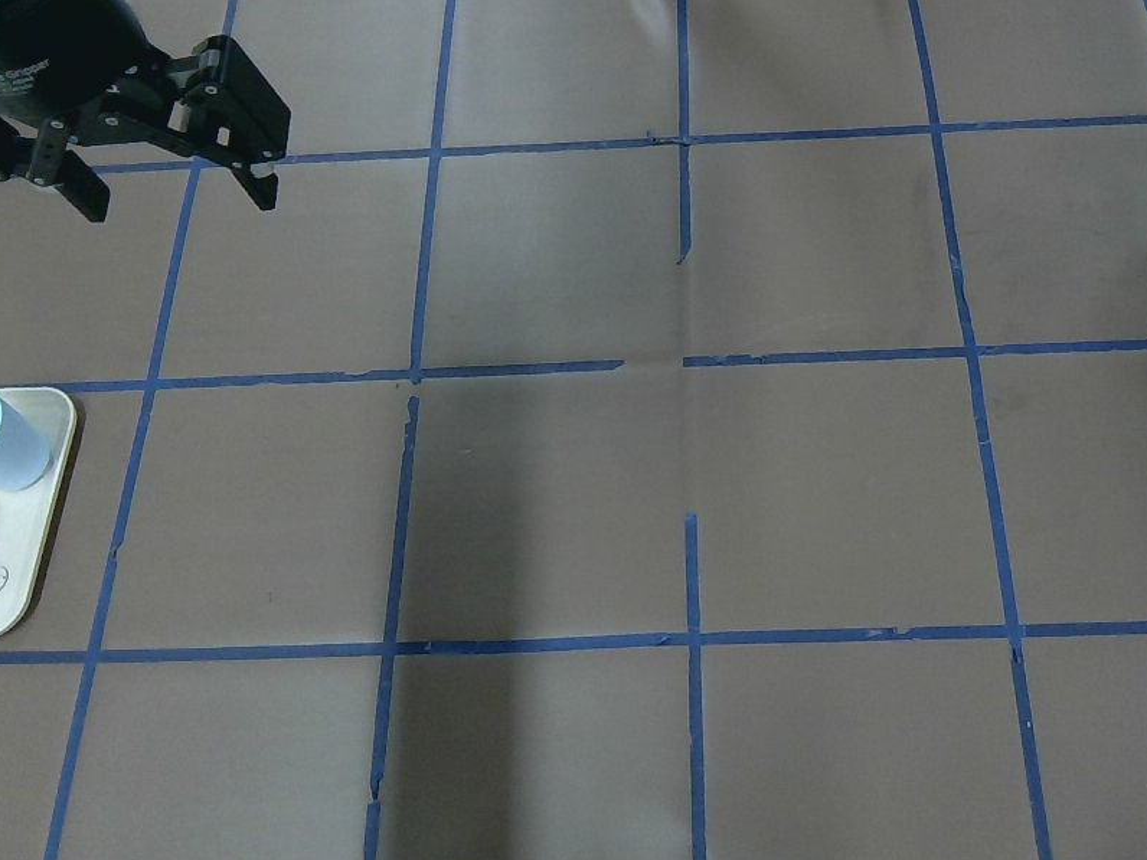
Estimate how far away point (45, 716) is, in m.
0.79
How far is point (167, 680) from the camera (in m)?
0.80
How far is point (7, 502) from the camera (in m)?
0.86
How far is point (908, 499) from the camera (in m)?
0.82
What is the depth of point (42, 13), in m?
0.38
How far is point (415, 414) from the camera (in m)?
0.88
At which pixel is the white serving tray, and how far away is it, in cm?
(2, 540), 84.6 cm
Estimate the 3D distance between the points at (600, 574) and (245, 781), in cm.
30.7
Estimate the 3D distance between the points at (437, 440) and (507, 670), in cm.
20.7
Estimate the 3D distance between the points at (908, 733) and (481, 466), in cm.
40.1
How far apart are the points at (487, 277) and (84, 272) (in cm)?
38.8
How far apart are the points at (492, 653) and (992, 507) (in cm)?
41.7
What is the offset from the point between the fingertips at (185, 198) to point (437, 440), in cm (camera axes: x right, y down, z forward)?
6.0, 15.0, 32.8
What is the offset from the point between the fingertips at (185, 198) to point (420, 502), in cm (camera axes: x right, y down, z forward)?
5.1, 20.0, 30.6
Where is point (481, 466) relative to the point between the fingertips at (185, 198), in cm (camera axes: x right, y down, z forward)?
10.0, 17.1, 31.8
